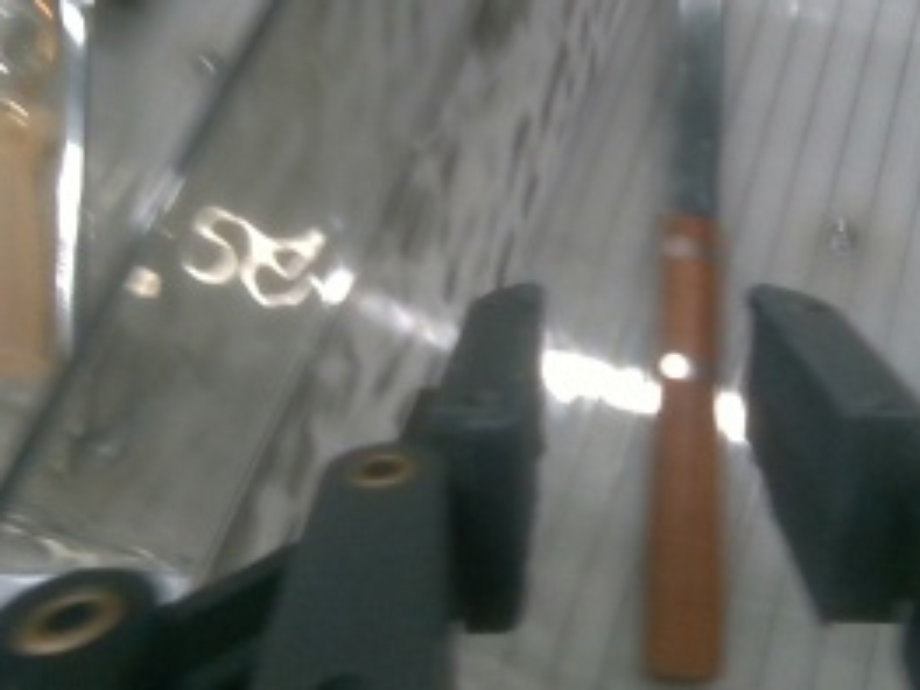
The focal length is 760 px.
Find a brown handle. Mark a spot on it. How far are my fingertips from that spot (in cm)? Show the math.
Where the fingertips would meet: pixel (636, 339), depth ≈ 11.2 cm
Brown handle: pixel (687, 600), depth ≈ 15.9 cm
Ahead = object depth - fingertip depth = 15.9 - 11.2 = 4.7 cm
Right of the fingertips ≈ 1.4 cm
Down from the fingertips ≈ 5.8 cm
Total distance = √(ahead² + right² + down²) = √(4.7² + 1.4² + 5.8²) = 7.6 cm
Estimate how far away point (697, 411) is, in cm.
17.5
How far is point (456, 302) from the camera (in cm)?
19.4
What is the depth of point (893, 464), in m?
0.071
